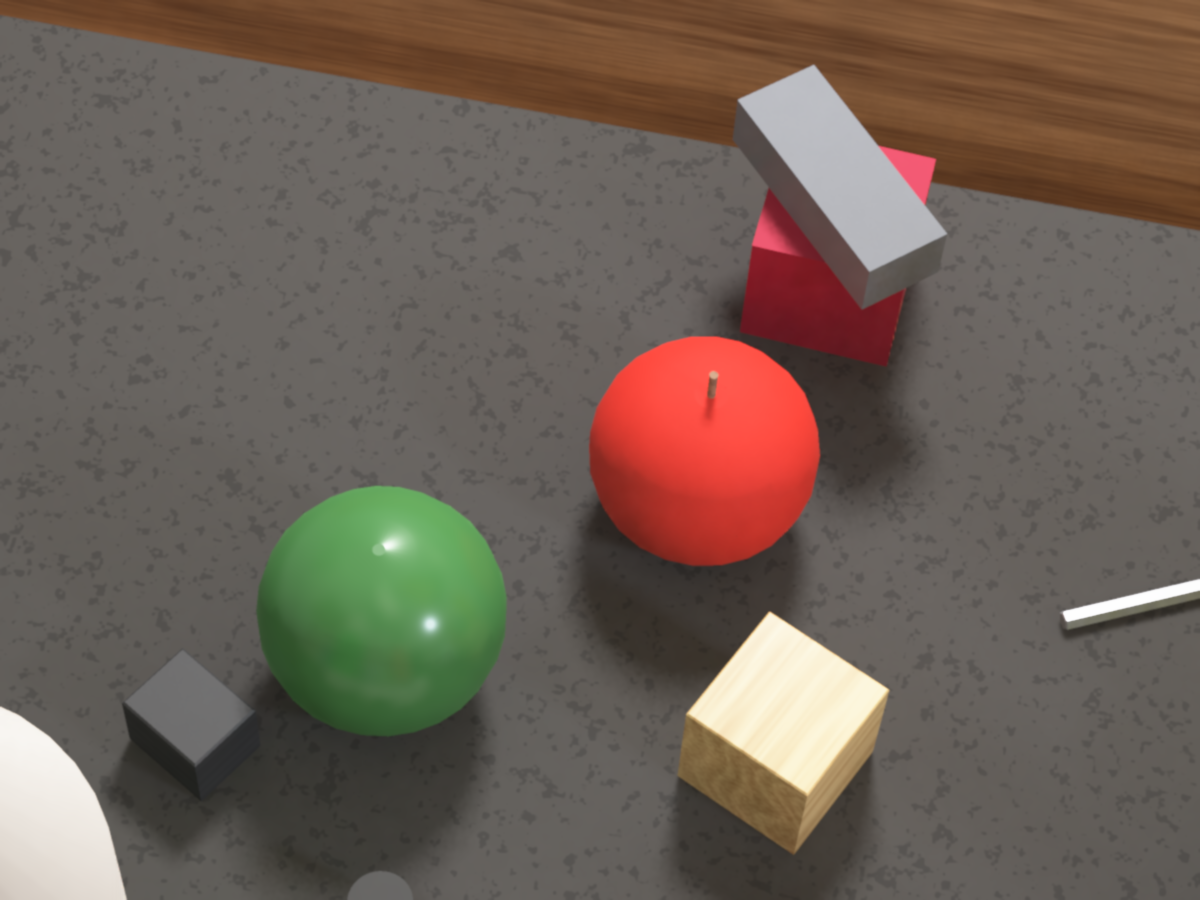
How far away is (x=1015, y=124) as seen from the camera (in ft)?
3.799

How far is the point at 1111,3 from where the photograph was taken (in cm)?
108.9

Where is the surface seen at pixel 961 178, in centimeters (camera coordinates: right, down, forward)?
(14.5, -10.9, 119.3)

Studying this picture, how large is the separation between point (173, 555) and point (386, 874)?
0.419 feet

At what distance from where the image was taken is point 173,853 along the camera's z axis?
0.814 m

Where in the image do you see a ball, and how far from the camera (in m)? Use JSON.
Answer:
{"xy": [381, 611], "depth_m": 0.782}

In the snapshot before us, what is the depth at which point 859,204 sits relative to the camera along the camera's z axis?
856 millimetres

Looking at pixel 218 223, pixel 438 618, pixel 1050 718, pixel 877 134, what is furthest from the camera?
pixel 877 134

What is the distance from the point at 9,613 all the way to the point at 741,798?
0.708ft

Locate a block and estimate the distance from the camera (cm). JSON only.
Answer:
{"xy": [838, 186], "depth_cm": 85.9}

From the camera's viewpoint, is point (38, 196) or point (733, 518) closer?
point (733, 518)

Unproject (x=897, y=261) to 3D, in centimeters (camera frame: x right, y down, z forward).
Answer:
(8.5, -5.4, 84.8)

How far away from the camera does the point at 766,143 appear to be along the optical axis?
869 mm

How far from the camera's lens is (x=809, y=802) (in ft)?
2.609

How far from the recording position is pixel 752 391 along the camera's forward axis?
82.8cm

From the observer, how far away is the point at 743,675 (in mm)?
804

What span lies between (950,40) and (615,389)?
13.39 inches

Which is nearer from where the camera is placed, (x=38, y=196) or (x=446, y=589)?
(x=446, y=589)

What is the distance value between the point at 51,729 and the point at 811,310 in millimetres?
254
